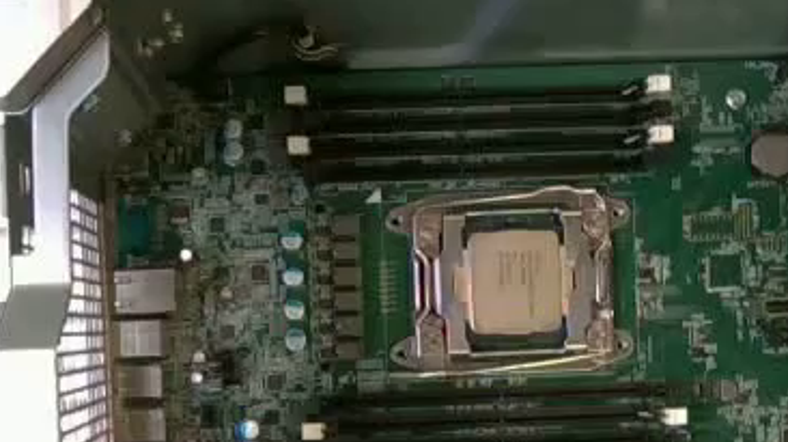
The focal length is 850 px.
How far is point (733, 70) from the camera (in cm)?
35.4
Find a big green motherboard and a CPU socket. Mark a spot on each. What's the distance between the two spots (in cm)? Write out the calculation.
Big green motherboard: at (507, 326), depth ≈ 35.0 cm
CPU socket: at (511, 266), depth ≈ 34.9 cm
Offset in the image plane ≈ 2.5 cm
Depth offset = 35.0 - 34.9 = 0.1 cm
Straight-line distance = √(offset in the image plane² + depth offset²) = √(2.5² + 0.1²) = 2.5 cm
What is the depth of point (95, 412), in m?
0.300
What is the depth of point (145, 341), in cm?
33.1
